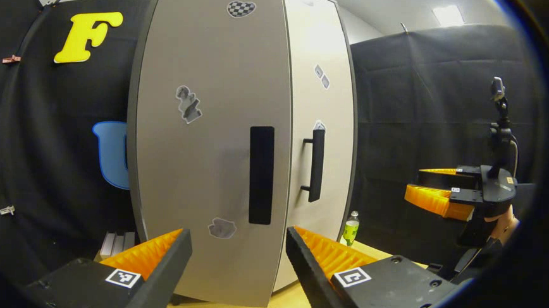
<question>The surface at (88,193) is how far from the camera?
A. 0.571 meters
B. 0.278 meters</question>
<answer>A.</answer>
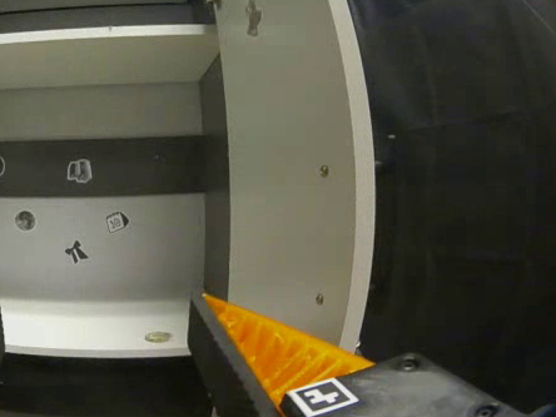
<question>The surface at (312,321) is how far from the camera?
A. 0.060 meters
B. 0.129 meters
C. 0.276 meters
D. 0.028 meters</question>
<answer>C.</answer>
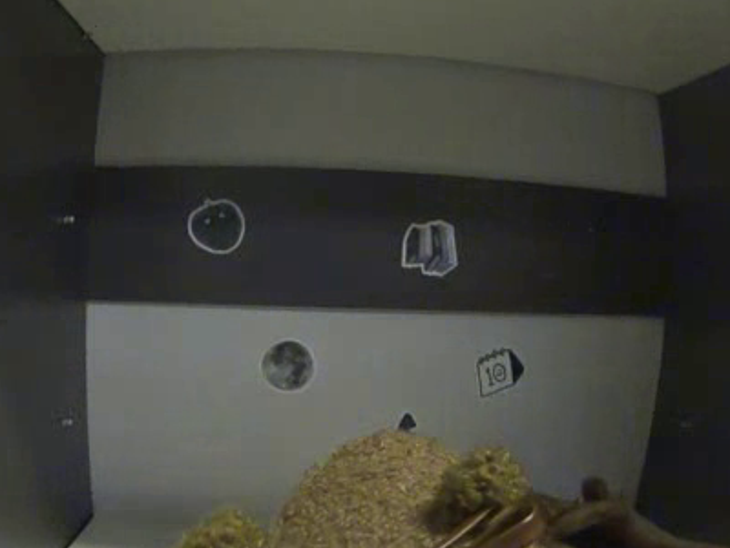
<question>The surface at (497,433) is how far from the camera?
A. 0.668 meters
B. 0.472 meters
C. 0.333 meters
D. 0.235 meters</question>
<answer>B.</answer>
